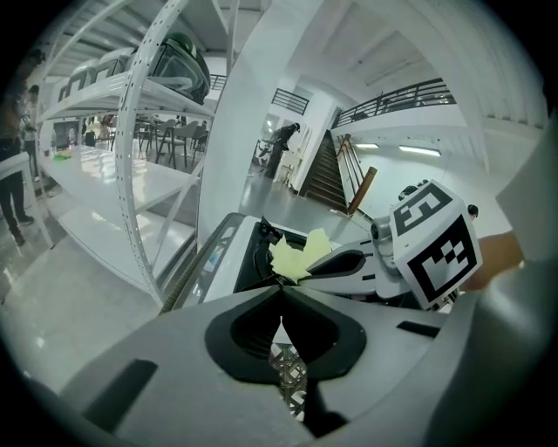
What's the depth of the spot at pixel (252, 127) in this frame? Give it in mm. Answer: About 645 millimetres from the camera.
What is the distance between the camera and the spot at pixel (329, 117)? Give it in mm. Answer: I'd say 2206 millimetres.
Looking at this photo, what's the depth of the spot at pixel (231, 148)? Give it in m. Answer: Approximately 0.614 metres.
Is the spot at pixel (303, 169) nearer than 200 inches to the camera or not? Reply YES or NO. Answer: YES
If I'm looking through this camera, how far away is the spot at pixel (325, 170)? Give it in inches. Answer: Looks like 138.1 inches.
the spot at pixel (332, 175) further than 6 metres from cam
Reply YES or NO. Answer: NO
